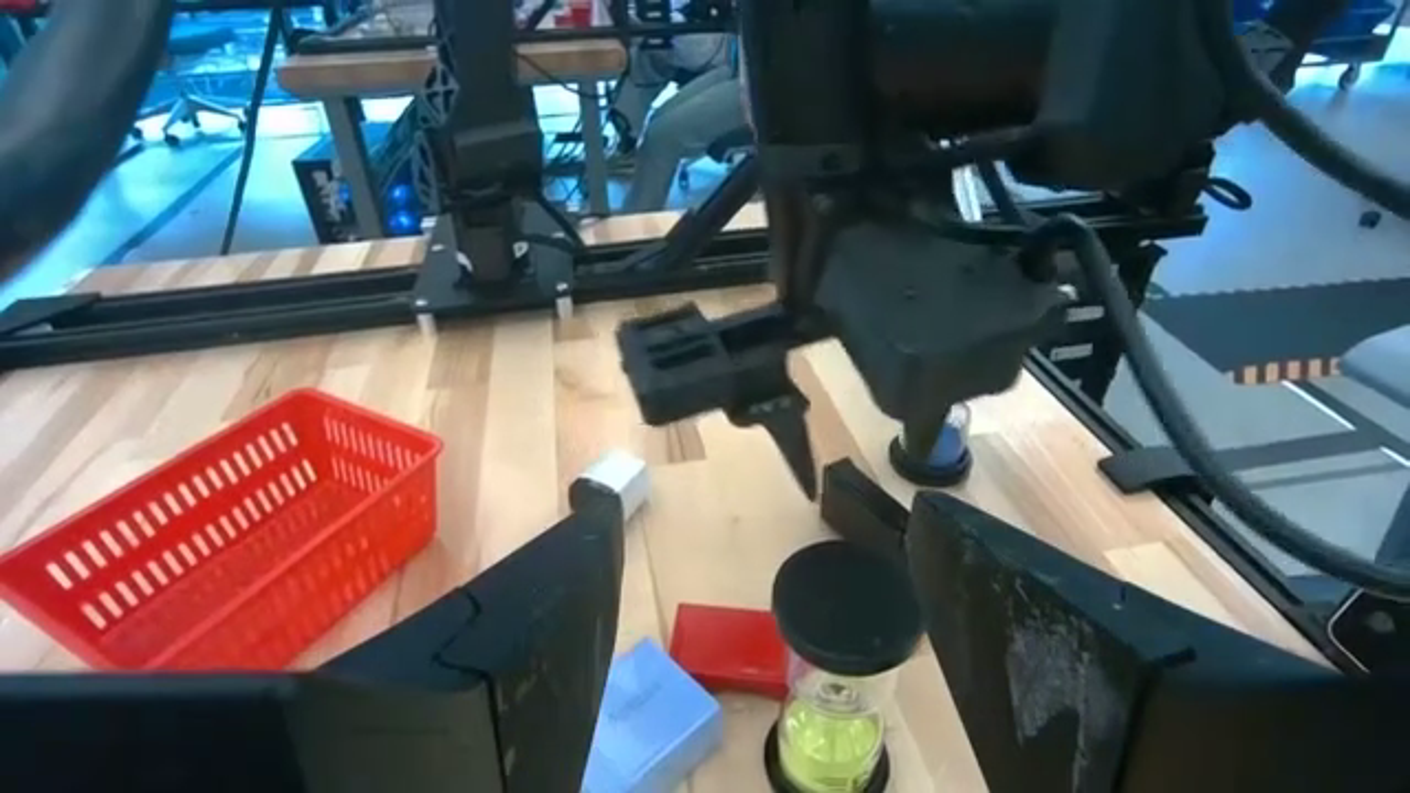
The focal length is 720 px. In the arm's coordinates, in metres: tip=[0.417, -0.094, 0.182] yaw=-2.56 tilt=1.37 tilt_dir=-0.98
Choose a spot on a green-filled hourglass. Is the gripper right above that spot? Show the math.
Green-filled hourglass: at (840, 675)
Spot straight below the gripper: below the image
Gap right in the image: about 0.023 m
Gap up in the image: about 0.046 m
Image right, in the arm's axes = (cos(yaw), sin(yaw)) = (cos(-2.56), sin(-2.56)) = (-0.836, -0.549)
Image up, in the arm's axes = (-sin(yaw), cos(yaw)) = (0.549, -0.836)
Move = gap right * image right + gap up * image up = 0.023 * (-0.836, -0.549) + 0.046 * (0.549, -0.836) = (0.006, -0.051) m
Goal = tip + move = (0.417, -0.094) + (0.006, -0.051) = (0.423, -0.145) m
Distance to move = sqrt(0.006^2 + (-0.051)^2) = 0.051 m
Lined up (within 0.02 m)? 0.051 >= 0.02, so no
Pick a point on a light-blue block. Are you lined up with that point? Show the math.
Light-blue block: at (651, 710)
Spot straight below the gripper: below the image
Gap right in the image: about -0.037 m
Gap up in the image: about 0.080 m
Image right, in the arm's axes = (cos(yaw), sin(yaw)) = (cos(-2.56), sin(-2.56)) = (-0.836, -0.549)
Image up, in the arm's axes = (-sin(yaw), cos(yaw)) = (0.549, -0.836)
Move = gap right * image right + gap up * image up = -0.037 * (-0.836, -0.549) + 0.080 * (0.549, -0.836) = (0.075, -0.047) m
Goal = tip + move = (0.417, -0.094) + (0.075, -0.047) = (0.492, -0.141) m
Distance to move = sqrt(0.075^2 + (-0.047)^2) = 0.089 m
Lined up (within 0.02 m)? 0.089 >= 0.02, so no
